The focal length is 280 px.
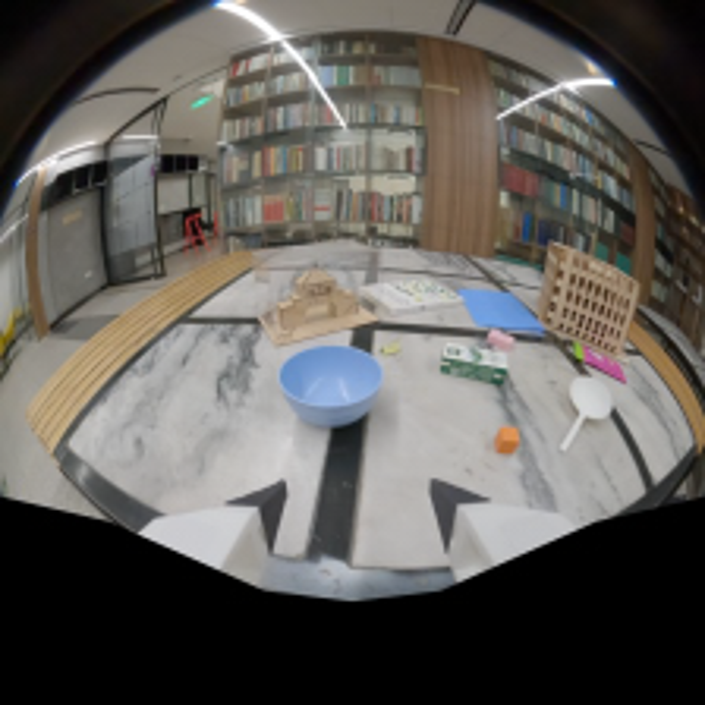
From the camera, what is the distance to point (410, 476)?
0.318 meters

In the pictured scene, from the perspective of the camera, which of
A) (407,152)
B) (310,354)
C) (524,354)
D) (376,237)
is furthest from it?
(376,237)

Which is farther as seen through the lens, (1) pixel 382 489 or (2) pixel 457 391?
(2) pixel 457 391

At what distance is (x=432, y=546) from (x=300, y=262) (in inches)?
23.67

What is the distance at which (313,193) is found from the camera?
6.924 ft

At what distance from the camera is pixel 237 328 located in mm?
677

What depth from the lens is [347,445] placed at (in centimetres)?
36.5

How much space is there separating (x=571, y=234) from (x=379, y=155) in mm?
2064

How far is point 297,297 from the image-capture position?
0.650 m

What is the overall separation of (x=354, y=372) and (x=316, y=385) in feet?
0.220

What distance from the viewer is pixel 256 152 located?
1.953m

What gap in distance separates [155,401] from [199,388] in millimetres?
97

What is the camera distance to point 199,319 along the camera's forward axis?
0.735 metres

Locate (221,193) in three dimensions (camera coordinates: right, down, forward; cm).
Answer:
(-131.0, -161.5, 217.5)

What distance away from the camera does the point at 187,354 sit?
0.565 meters

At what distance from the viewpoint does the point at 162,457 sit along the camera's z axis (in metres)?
0.312

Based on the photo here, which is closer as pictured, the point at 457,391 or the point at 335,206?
the point at 457,391

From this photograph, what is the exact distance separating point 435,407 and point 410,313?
382 millimetres

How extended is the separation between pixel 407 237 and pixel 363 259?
6.516ft

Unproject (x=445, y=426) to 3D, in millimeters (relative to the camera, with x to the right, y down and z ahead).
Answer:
(141, 110, 393)

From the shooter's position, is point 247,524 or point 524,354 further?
point 524,354

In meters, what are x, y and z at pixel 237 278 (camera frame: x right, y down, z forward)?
(-0.516, -0.341, 1.128)

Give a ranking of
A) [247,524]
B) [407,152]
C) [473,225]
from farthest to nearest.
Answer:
[473,225]
[407,152]
[247,524]
